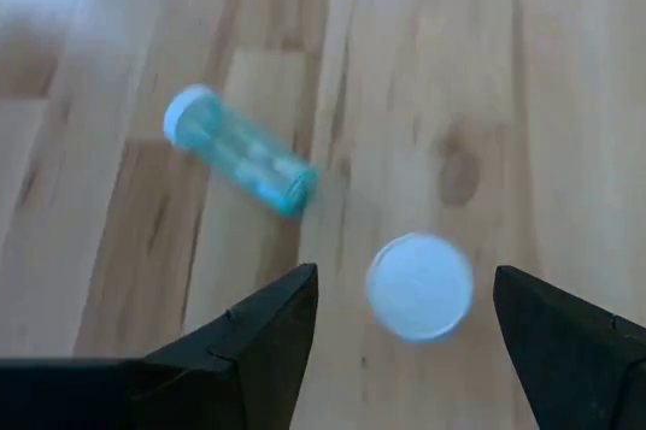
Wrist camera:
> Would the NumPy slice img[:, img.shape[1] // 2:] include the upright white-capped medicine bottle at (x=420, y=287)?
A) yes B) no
A)
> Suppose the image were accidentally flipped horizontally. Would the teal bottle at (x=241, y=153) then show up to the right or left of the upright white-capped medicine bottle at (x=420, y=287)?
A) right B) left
A)
